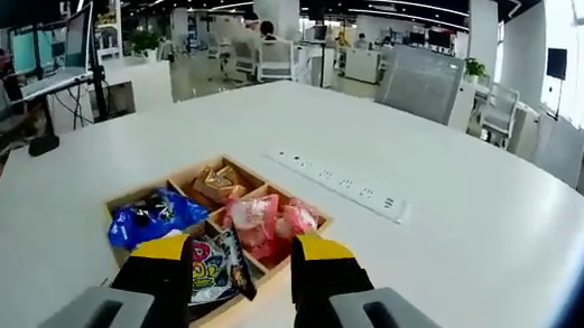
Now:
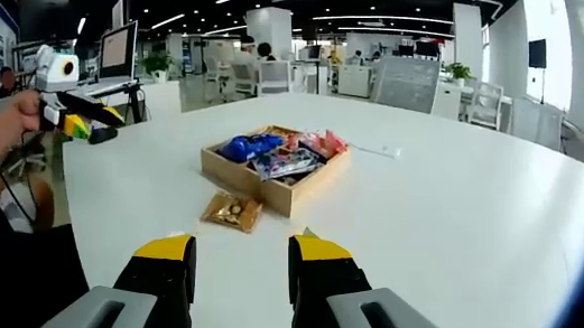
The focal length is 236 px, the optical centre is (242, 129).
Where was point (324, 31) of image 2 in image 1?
[333, 12]
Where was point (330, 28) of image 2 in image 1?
[339, 9]
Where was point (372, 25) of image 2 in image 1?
[384, 9]
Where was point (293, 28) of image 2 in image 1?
[301, 7]
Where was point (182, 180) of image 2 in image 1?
[83, 238]
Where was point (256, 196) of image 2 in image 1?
hidden
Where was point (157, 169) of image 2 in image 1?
[67, 211]
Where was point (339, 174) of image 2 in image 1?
hidden
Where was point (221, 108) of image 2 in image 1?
[190, 103]
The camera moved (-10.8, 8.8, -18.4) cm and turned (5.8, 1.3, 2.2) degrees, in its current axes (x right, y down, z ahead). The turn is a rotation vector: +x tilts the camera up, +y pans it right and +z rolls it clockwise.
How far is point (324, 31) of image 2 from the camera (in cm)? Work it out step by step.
In image 1: (333, 12)
Lens distortion: too large to triangulate
Depth by eye ≈ 523.3 cm
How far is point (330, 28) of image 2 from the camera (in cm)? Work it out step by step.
In image 1: (339, 9)
Lens distortion: too large to triangulate
Depth by eye ≈ 520.5 cm
